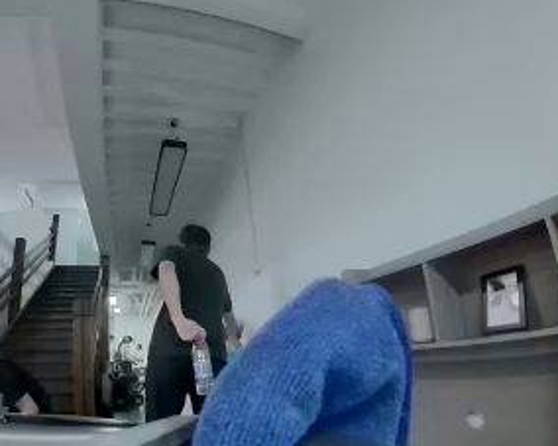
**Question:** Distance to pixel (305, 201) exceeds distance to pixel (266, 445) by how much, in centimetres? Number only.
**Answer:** 149.9

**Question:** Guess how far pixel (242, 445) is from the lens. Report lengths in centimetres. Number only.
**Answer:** 6.1

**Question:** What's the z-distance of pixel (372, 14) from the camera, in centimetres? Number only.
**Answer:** 118.7

